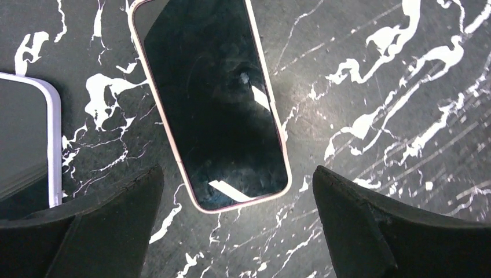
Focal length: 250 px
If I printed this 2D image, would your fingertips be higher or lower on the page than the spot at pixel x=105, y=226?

Higher

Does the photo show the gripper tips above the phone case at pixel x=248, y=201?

Yes

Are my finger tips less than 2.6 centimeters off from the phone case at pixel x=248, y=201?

No

